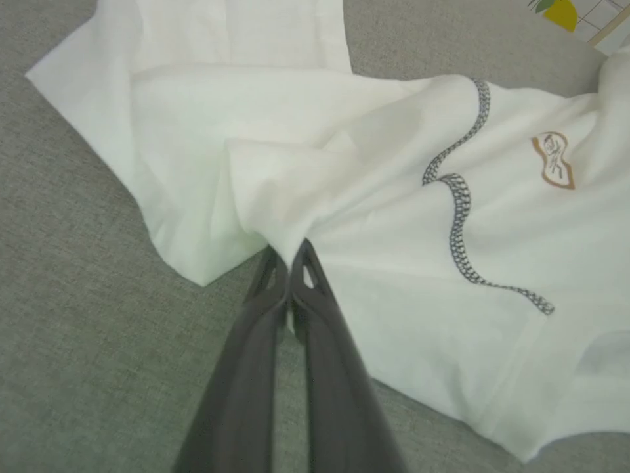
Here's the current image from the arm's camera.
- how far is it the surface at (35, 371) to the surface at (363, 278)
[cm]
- 12.1 cm
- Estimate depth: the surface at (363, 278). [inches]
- 5.1 in
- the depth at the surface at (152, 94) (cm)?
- 11.4 cm
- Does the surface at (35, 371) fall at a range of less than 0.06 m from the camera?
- Nope
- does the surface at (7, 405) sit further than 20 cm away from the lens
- Nope
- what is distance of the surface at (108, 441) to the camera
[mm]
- 98 mm
